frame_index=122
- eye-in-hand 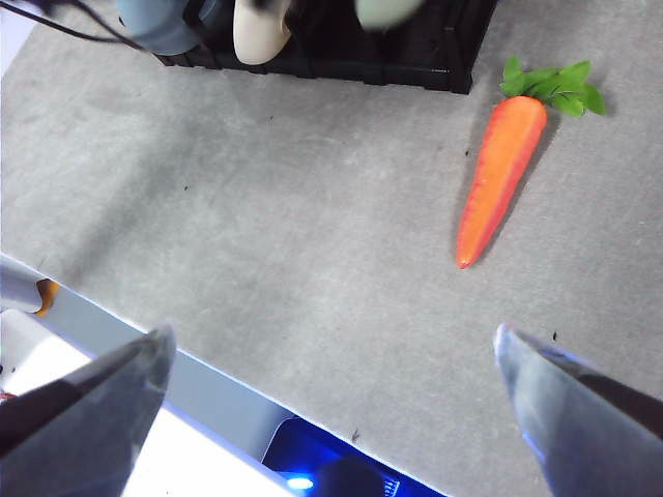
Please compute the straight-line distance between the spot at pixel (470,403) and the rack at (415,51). Looks like 32.1 cm.
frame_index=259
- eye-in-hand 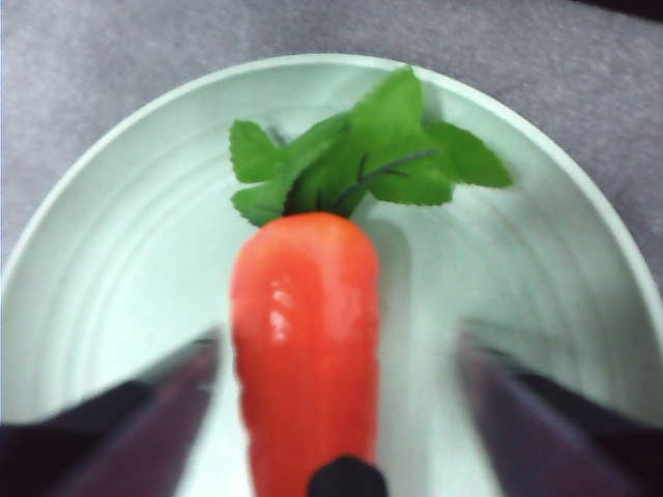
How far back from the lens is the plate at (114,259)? I'd say 17.1 cm.
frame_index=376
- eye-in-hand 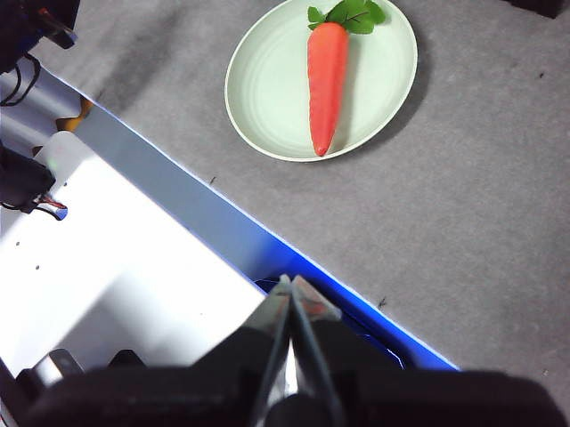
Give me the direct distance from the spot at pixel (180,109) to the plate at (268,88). It's about 11.2 cm.
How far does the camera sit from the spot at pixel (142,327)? Approximately 40.9 cm.
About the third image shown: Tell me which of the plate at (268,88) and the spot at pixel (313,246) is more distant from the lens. The plate at (268,88) is further.
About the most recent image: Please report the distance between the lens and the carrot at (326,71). Close to 39.3 cm.
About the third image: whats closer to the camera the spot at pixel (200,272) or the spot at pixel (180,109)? The spot at pixel (200,272).
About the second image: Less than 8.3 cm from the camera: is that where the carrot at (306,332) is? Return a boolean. False
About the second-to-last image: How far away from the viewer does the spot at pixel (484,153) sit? Estimated at 12.8 cm.
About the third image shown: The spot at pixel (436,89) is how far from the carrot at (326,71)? Looks like 10.7 cm.
